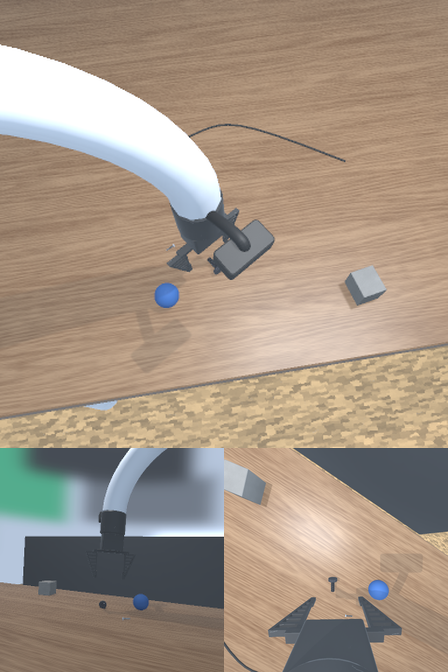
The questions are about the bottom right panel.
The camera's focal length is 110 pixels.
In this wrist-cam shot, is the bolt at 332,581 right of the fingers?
No
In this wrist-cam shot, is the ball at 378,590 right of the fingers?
Yes
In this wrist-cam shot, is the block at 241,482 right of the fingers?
No
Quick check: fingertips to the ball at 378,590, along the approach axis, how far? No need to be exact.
Estimated 4 centimeters.
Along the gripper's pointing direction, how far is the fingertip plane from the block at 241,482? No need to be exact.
The block at 241,482 is 4 centimeters ahead.
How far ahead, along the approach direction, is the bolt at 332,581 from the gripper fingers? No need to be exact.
The bolt at 332,581: 6 centimeters.
